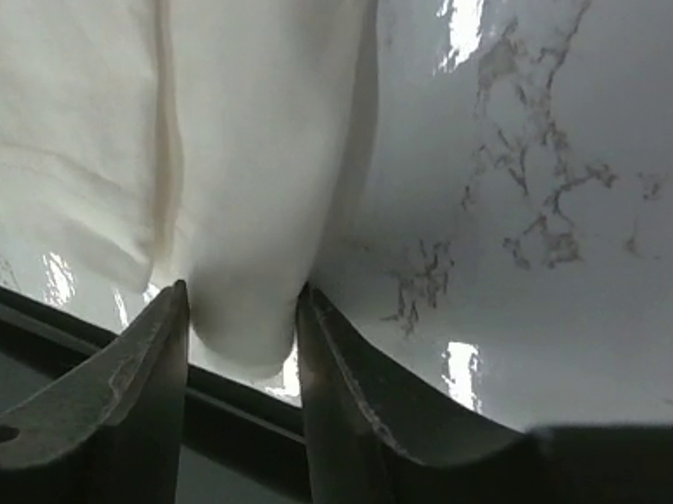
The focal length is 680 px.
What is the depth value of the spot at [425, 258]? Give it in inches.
About 5.2 in from the camera.
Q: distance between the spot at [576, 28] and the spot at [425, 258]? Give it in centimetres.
I'd say 5.0 cm.
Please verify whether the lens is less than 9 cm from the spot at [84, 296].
No
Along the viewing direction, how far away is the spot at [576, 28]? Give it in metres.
0.098 m, roughly.
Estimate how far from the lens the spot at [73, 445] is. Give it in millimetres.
The spot at [73, 445] sits about 63 mm away.
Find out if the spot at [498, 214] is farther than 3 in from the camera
Yes
